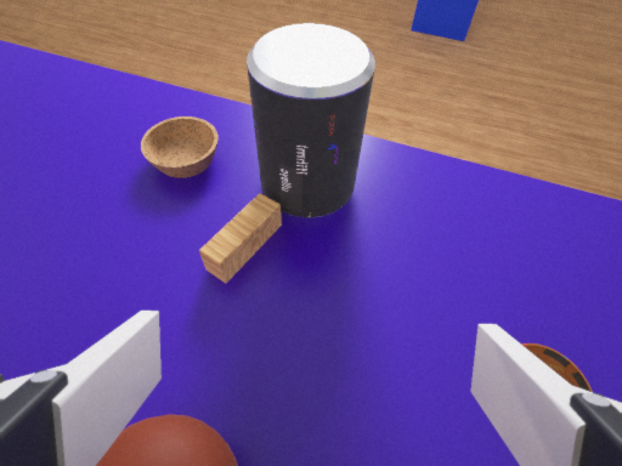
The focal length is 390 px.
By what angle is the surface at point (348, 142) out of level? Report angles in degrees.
90°.
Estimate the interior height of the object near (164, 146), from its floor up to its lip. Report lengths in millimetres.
15 millimetres.
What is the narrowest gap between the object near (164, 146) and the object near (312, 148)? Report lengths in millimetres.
39 millimetres.
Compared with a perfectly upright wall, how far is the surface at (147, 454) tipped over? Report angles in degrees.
66°.
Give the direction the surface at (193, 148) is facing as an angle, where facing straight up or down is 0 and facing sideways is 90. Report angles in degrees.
0°.
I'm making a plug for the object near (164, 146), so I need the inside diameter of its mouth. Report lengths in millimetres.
54 millimetres.
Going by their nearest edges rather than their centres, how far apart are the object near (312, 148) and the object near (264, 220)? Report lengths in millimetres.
8 millimetres.
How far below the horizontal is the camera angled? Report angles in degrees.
54°.
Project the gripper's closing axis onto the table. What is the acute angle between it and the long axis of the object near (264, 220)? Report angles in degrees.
57°.
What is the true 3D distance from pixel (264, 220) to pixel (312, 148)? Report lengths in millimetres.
59 millimetres.
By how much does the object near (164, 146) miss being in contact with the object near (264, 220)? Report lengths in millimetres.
60 millimetres.
